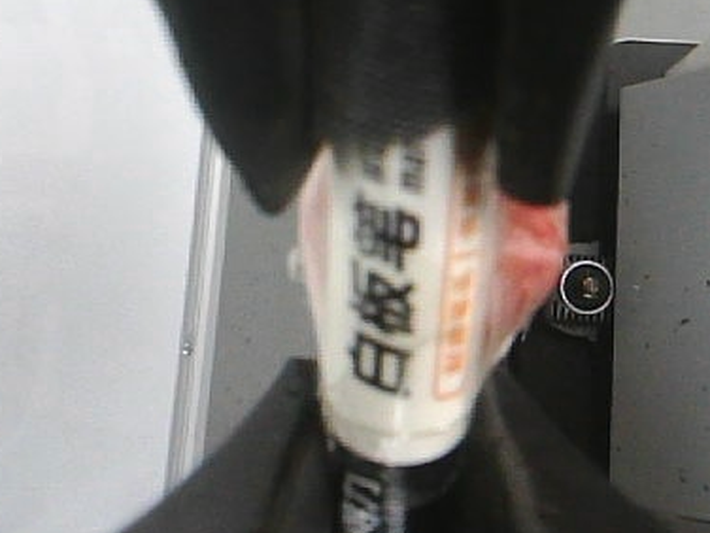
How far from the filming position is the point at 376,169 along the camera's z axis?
0.08 m

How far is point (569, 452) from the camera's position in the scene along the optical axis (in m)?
0.09

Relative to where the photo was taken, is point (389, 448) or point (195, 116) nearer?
point (389, 448)

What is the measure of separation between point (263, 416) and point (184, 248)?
0.870 ft

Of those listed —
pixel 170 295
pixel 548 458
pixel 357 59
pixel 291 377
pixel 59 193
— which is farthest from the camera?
pixel 170 295

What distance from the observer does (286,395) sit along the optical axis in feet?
0.36

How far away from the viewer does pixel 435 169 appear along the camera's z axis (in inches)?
3.05

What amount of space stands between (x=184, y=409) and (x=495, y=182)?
0.30m

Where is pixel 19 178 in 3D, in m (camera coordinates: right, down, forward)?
(-0.107, -0.028, 0.302)

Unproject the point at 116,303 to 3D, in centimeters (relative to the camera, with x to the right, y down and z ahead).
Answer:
(-8.5, 1.3, 33.7)

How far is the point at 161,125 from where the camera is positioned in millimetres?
349

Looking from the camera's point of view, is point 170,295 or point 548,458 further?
point 170,295

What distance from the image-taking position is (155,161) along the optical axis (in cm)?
34.8

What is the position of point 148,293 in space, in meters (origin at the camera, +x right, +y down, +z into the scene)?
(-0.077, 0.010, 0.350)

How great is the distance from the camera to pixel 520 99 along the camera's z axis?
66mm

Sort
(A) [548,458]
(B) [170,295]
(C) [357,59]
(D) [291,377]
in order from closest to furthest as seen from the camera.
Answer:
(C) [357,59] < (A) [548,458] < (D) [291,377] < (B) [170,295]

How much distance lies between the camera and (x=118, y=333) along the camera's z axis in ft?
1.11

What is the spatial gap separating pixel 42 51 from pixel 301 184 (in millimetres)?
247

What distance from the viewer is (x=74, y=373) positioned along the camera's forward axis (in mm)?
324

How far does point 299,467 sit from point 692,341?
2.188ft

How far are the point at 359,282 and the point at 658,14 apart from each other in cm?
107.9

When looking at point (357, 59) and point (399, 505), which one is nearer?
point (357, 59)

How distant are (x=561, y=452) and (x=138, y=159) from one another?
10.77 inches
